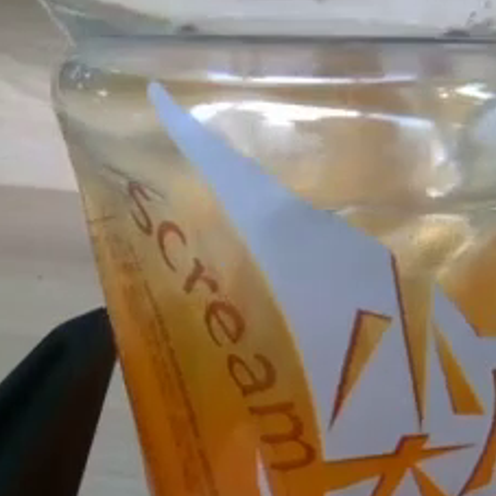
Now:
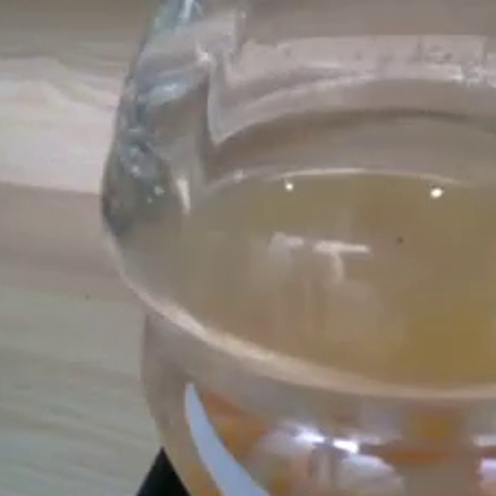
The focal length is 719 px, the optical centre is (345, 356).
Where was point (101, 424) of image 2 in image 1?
hidden
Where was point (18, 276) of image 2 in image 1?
out of view
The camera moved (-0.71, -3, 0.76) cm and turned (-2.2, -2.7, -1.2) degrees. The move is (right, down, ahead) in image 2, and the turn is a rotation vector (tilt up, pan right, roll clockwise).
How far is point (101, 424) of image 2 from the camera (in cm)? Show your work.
Match in image 1: hidden, so can't triangulate
Depth by eye ~ 30.2 cm
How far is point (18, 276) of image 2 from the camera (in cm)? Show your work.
Match in image 1: out of view, so can't triangulate
Depth by eye ~ 42.4 cm
